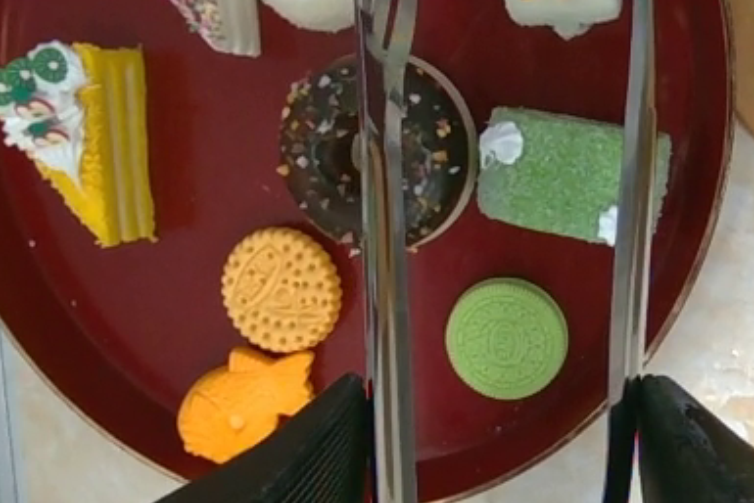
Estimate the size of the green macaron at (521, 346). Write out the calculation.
Actual size: about 4.4 cm
Opposite edges: (452, 311), (561, 366)
Apparent size = sqrt((561 - 452)^2 + (366 - 311)^2) = 122 px
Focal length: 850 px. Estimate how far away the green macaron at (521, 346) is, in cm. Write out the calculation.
Distance from the camera = focal length * actual size / apparent size = 850 * 4.4 / 122 = 30.7 cm
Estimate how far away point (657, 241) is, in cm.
28.9
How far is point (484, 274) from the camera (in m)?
0.312
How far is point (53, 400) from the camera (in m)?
0.372
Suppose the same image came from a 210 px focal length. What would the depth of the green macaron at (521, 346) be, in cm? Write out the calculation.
Distance from the camera = focal length * actual size / apparent size = 210 * 4.4 / 122 = 7.6 cm
